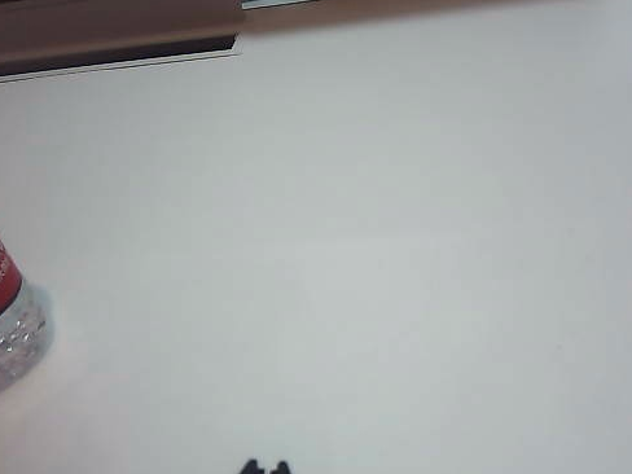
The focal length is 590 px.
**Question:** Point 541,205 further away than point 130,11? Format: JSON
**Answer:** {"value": false}

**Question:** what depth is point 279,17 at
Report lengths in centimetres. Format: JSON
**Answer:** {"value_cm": 70.0}

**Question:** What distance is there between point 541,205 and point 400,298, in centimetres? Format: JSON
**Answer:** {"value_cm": 10.5}

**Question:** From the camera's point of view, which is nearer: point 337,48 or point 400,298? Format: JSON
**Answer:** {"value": "point 400,298"}

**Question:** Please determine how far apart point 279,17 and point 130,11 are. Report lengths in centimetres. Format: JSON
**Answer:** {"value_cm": 17.8}

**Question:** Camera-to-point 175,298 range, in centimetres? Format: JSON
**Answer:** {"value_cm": 31.3}

